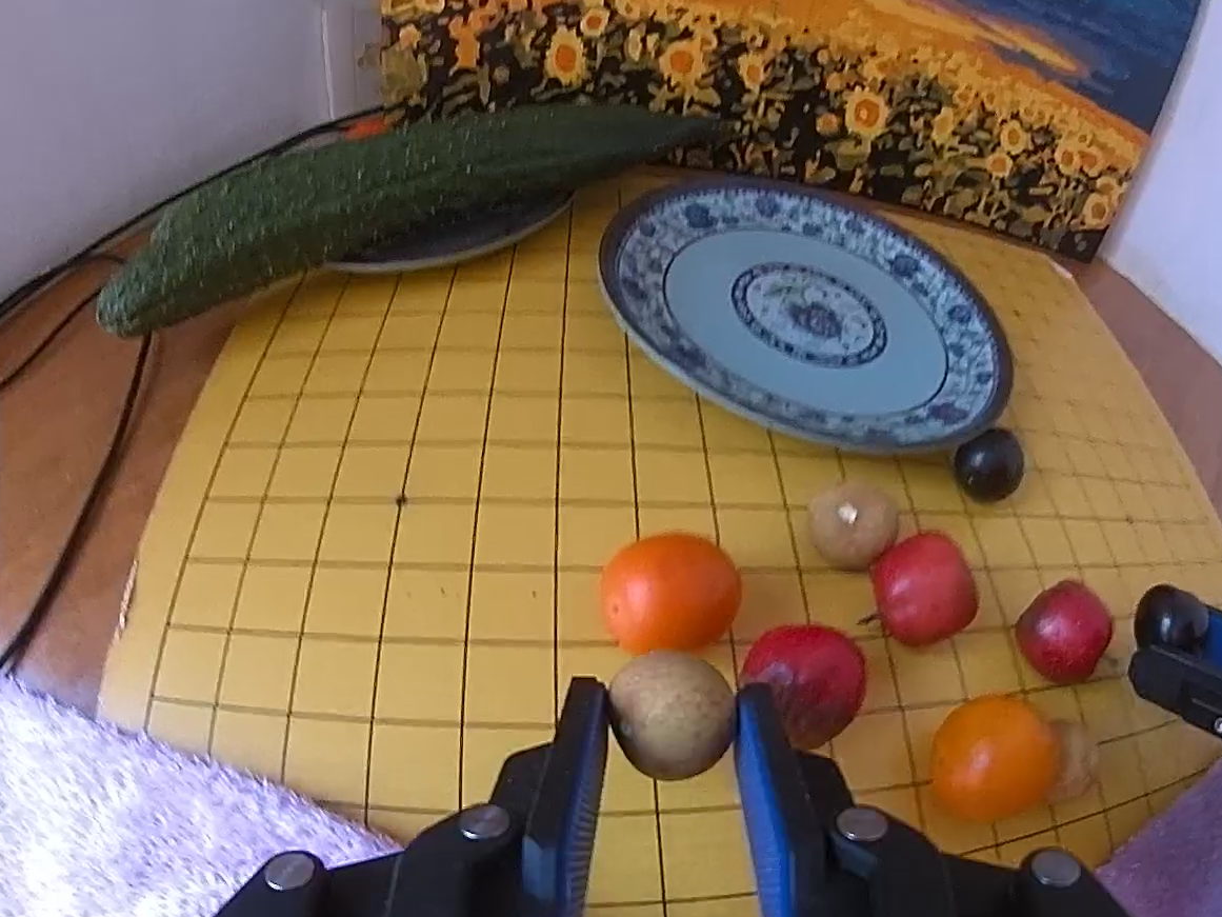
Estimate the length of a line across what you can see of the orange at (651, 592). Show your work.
True size ≈ 3.4 cm
Edge pixels: (599, 596), (740, 587)
Size in pixels = √((740 − 599)² + (596 − 587)²) = 141 px
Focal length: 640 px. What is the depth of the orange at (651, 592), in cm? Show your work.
Depth = focal length × true size / size in pixels = 640 × 3.4 / 141 = 15.4 cm
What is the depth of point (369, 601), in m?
0.163
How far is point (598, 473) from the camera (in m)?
0.197
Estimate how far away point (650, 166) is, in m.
0.326
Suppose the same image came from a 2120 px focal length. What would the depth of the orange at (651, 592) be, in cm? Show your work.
Depth = focal length × true size / size in pixels = 2120 × 3.4 / 141 = 51.1 cm
